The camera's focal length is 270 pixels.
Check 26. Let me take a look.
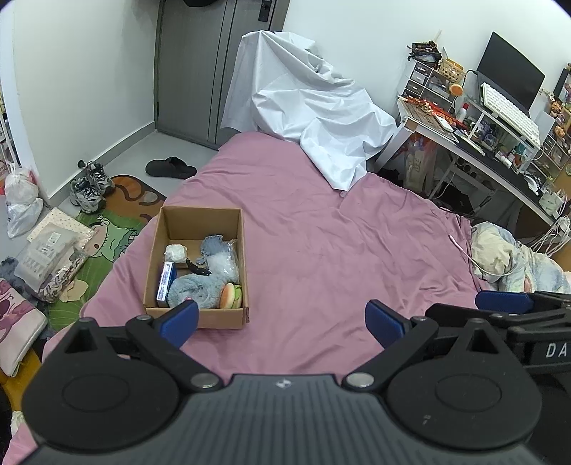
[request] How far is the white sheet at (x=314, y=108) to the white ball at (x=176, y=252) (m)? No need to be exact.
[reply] 0.77
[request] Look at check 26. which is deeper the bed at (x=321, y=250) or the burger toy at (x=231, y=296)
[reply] bed
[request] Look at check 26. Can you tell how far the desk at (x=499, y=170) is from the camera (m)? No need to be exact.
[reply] 0.73
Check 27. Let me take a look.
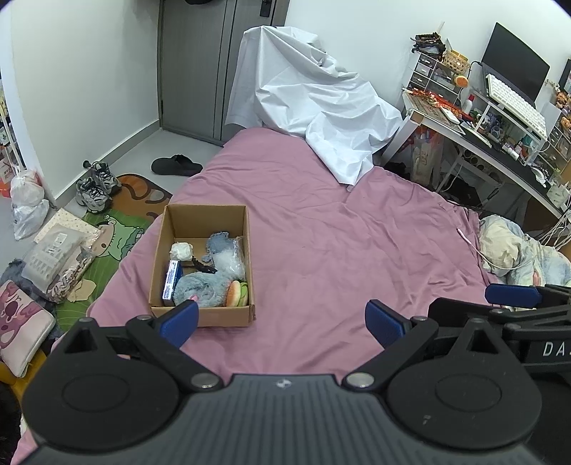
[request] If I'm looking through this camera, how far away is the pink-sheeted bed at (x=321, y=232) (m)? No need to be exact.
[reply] 0.59
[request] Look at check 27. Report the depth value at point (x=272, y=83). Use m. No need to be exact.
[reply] 0.82
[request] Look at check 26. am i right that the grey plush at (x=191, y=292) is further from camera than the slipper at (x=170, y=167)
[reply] No.
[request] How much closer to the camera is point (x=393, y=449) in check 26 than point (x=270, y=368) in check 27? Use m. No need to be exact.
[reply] 0.36
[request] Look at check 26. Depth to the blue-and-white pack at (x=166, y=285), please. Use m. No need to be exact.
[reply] 0.40
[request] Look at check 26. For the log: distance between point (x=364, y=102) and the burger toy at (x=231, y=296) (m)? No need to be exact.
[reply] 0.88
